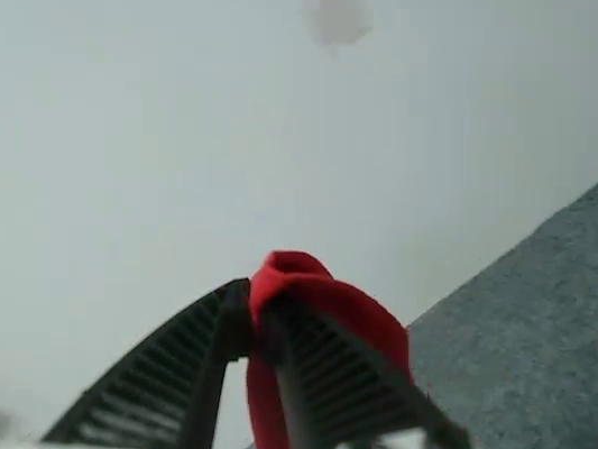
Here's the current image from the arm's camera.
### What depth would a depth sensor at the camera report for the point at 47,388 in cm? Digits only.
56.0

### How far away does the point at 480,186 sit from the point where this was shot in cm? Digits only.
62.2

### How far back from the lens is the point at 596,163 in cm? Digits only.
64.4

